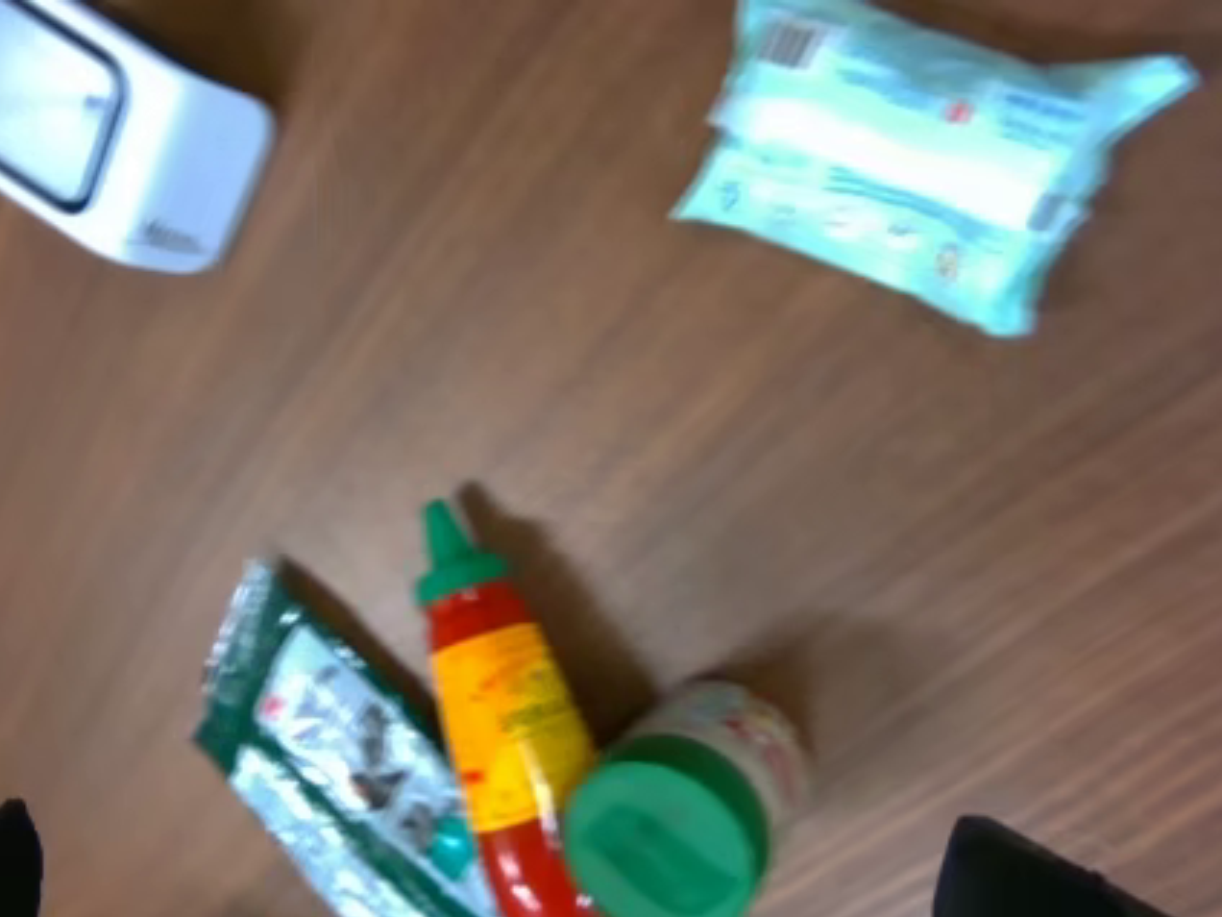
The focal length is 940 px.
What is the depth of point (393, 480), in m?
0.43
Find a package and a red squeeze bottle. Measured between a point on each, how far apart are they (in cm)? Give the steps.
Package: pixel (909, 157), depth ≈ 27.3 cm
Red squeeze bottle: pixel (517, 736), depth ≈ 35.7 cm
Gap in the image plane ≈ 22.0 cm
Depth gap = 35.7 - 27.3 = 8.4 cm
Distance = √(gap in the image plane² + depth gap²) = √(22.0² + 8.4²) = 23.5 cm
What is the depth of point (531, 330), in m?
0.38
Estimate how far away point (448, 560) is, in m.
0.39
